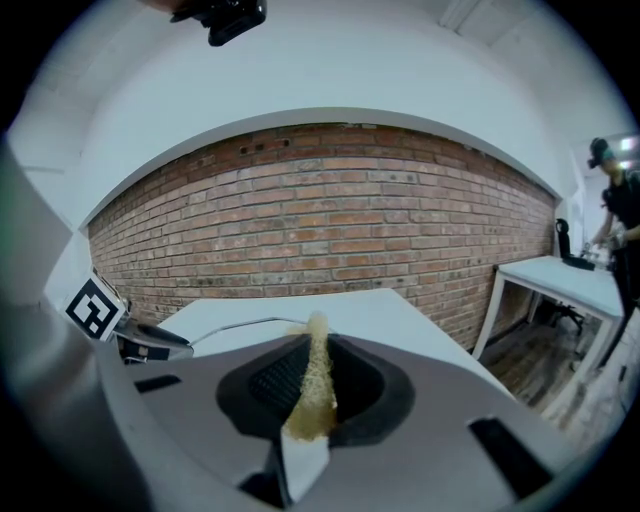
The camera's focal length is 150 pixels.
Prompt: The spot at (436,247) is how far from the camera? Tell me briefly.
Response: Approximately 630 mm.

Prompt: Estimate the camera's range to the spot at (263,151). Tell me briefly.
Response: About 545 mm from the camera.

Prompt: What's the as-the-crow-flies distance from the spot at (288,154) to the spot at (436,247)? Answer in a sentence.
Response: I get 796 mm.

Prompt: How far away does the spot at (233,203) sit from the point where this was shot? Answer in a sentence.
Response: The depth is 583 mm.

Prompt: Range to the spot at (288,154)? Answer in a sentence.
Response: The depth is 551 mm.

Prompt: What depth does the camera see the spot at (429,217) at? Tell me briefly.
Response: Estimated at 605 mm.

